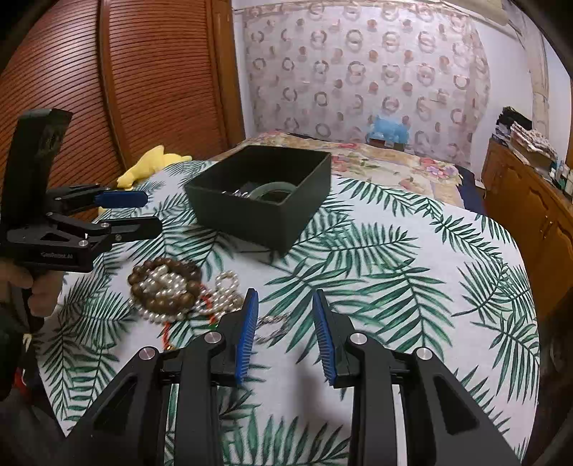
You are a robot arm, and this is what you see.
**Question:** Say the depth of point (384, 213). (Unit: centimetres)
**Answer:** Around 24.6 centimetres

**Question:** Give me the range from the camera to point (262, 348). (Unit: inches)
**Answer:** Around 5.7 inches

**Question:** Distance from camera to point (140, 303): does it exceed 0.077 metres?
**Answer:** Yes

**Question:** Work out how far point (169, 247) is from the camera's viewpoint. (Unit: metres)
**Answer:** Around 0.234 metres

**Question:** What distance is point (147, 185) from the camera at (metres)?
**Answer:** Around 0.388 metres

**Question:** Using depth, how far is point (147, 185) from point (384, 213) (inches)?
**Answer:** Around 17.4 inches

